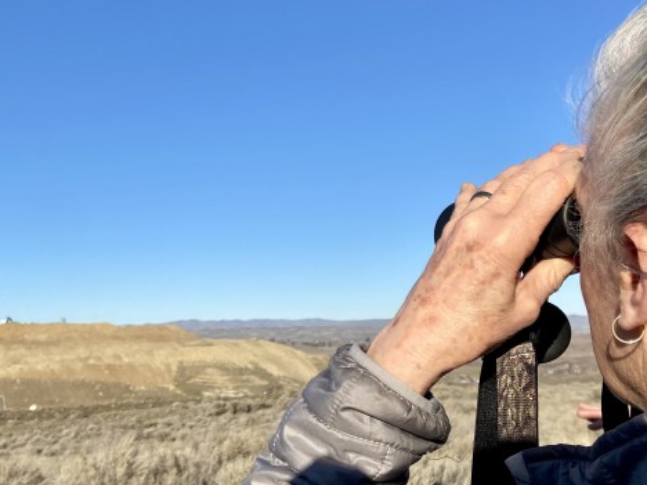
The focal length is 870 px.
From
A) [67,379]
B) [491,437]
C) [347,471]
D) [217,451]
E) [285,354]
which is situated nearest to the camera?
[347,471]

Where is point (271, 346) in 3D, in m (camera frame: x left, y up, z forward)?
(2.40, -4.79, 39.61)

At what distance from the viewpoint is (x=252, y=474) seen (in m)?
1.24

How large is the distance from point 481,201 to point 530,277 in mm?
142

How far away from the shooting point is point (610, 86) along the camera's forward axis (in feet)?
3.94

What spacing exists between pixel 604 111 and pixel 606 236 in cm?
17

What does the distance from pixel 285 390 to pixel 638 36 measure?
98.4ft

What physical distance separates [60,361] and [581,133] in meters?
34.9

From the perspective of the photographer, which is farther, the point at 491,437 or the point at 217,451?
the point at 217,451

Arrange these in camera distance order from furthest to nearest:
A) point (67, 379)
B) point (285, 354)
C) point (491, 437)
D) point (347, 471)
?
point (285, 354) > point (67, 379) > point (491, 437) > point (347, 471)

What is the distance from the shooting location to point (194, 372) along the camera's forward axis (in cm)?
3517

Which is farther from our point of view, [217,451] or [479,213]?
[217,451]

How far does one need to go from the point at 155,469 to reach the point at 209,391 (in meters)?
25.3

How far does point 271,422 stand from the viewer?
14.7 m

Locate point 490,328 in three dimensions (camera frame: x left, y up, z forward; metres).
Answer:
(-0.25, -0.13, 1.30)

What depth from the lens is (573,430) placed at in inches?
485

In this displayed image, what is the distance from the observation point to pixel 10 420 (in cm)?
2083

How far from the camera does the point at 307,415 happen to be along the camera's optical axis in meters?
1.21

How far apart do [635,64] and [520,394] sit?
602mm

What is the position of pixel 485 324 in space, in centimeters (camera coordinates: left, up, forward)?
(-24, -12, 129)

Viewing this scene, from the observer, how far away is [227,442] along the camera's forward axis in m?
10.7

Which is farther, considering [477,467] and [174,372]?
[174,372]

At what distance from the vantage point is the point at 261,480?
1211 millimetres
